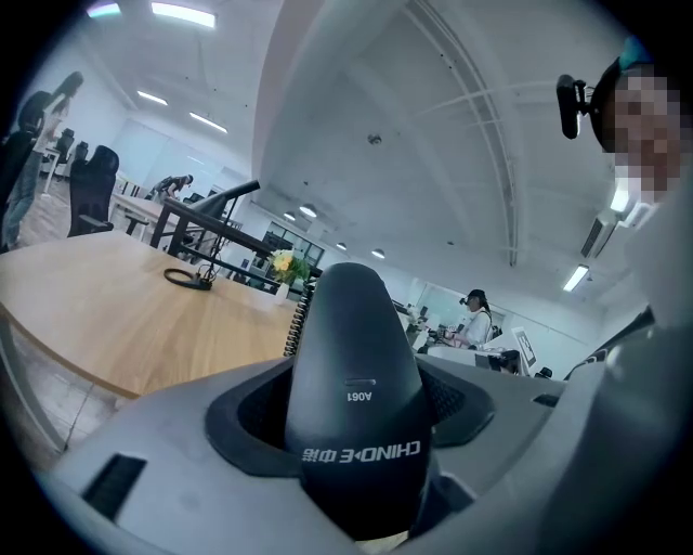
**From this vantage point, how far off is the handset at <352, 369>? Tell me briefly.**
Depth: 0.08 m.

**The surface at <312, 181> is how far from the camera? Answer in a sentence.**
I'd estimate 4.00 m.

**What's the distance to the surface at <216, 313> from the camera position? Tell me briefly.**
Looks like 0.46 m.

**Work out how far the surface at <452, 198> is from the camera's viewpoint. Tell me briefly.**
Somewhere near 2.74 m.

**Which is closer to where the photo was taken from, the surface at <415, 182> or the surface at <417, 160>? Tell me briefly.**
The surface at <417, 160>, it seems.

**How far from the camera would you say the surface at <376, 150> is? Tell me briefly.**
2.45 m or so.

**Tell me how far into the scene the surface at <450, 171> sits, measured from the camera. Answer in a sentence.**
The camera is 2.20 m from the surface at <450, 171>.

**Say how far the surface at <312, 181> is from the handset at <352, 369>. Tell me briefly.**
Close to 4.81 m.

